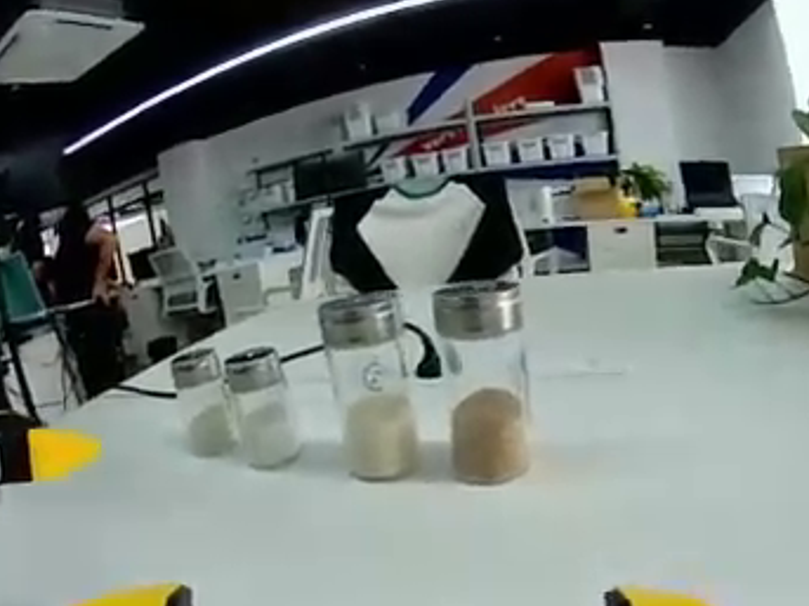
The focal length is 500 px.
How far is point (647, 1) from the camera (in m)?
3.29
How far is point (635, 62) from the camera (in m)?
3.88
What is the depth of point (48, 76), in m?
2.41
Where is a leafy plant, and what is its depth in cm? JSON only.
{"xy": [642, 182], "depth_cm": 269.9}
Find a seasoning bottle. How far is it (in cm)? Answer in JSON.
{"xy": [359, 326], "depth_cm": 31.3}
